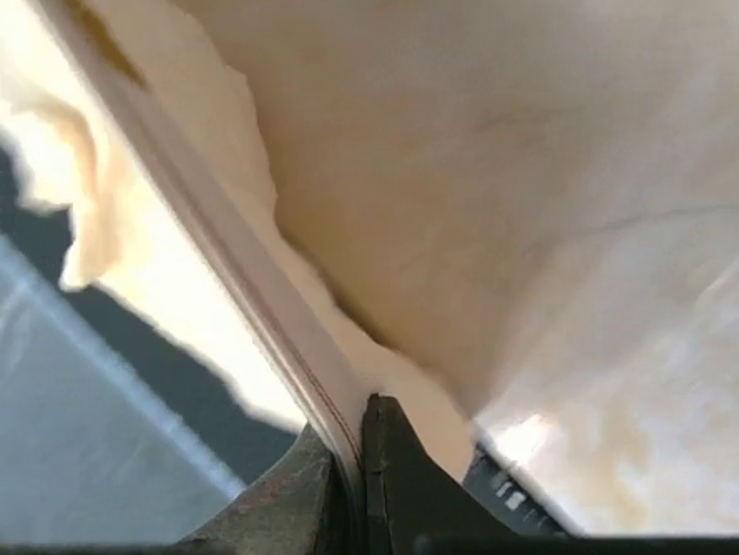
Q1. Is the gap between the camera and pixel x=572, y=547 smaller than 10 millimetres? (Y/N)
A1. N

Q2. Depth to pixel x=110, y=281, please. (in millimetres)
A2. 317 millimetres

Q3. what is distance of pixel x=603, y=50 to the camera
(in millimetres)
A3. 188 millimetres

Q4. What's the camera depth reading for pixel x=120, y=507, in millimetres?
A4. 397 millimetres

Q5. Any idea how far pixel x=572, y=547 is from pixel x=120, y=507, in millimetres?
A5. 410 millimetres

